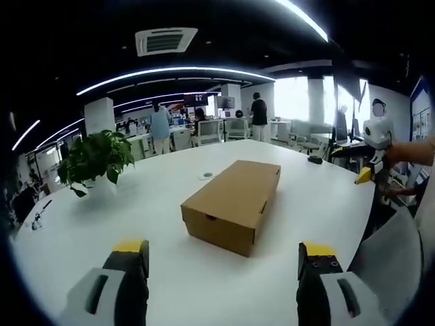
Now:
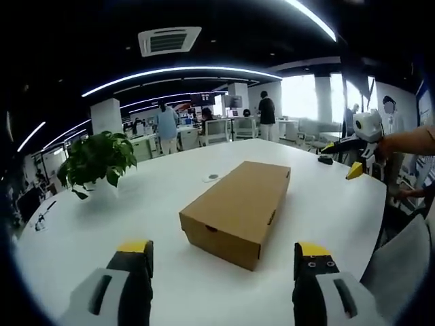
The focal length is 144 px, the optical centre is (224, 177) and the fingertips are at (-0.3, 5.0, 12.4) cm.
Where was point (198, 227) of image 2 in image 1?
[197, 218]
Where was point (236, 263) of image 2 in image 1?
[232, 250]
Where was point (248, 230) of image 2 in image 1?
[244, 217]
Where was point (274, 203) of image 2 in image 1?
[266, 195]
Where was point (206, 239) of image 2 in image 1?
[204, 229]
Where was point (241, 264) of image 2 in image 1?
[237, 251]
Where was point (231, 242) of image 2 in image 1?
[227, 231]
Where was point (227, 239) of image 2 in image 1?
[224, 226]
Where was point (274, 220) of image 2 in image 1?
[265, 210]
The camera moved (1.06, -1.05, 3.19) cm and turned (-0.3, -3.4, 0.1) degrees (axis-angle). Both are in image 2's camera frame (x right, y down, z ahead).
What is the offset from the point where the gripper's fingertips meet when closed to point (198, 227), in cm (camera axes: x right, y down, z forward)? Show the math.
Same point in image 1: (197, 218)
Lens distortion: too large to triangulate
Depth by eye: about 23.4 cm
Right of the camera: about -4.5 cm
Down from the camera: about 8.7 cm
Offset = (right, down, depth) - fingertips = (-4.5, 8.7, 23.4) - (-0.3, 5.0, 12.4) = (-4.2, 3.7, 11.0) cm
Between the fingers? no
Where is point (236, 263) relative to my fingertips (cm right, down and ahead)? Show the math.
Same point in image 1: (232, 250)
Lens distortion: too large to triangulate
Depth by eye: about 22.9 cm
Right of the camera: about 2.2 cm
Down from the camera: about 15.7 cm
Offset = (right, down, depth) - fingertips = (2.2, 15.7, 22.9) - (-0.3, 5.0, 12.4) = (2.5, 10.7, 10.5) cm
Between the fingers? no
